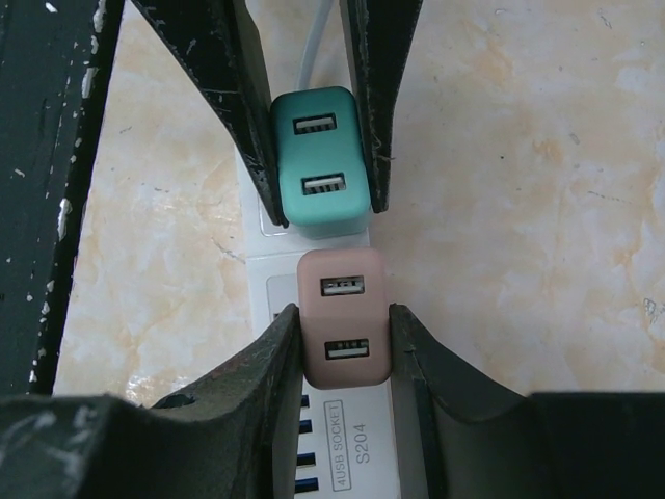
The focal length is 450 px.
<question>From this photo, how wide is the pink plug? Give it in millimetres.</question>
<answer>25mm.</answer>
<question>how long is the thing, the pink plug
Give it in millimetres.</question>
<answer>39mm.</answer>
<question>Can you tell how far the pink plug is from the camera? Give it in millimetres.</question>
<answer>128mm.</answer>
